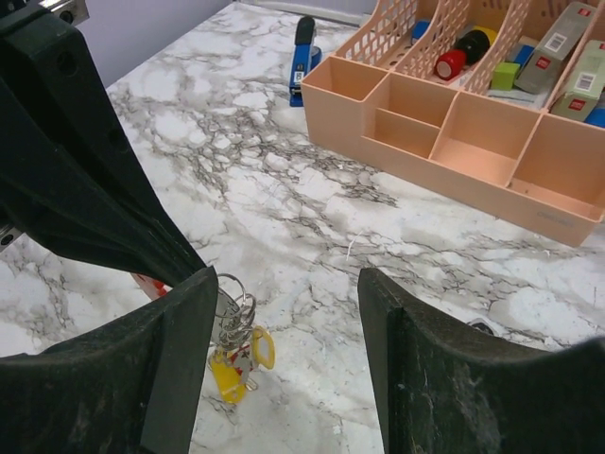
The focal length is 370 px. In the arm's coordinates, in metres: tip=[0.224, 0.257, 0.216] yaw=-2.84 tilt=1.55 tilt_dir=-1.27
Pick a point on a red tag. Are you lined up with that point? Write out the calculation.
Red tag: at (577, 104)
Spot straight below the gripper: (326, 400)
Offset right in the image ≈ 0.297 m
Offset up in the image ≈ 0.274 m
Image right, in the arm's axes = (cos(yaw), sin(yaw)) = (cos(-2.84), sin(-2.84)) = (-0.955, -0.297)
Image up, in the arm's axes = (-sin(yaw), cos(yaw)) = (0.297, -0.955)
Move = offset right × image right + offset up × image up = 0.297 × (-0.955, -0.297) + 0.274 × (0.297, -0.955) = (-0.202, -0.350) m
Goal = tip + move = (0.224, 0.257) + (-0.202, -0.350) = (0.022, -0.093) m
Length of the move = √((-0.202)² + (-0.350)²) = 0.404 m
Lined up (within 0.02 m)? 0.404 ≥ 0.02, so no
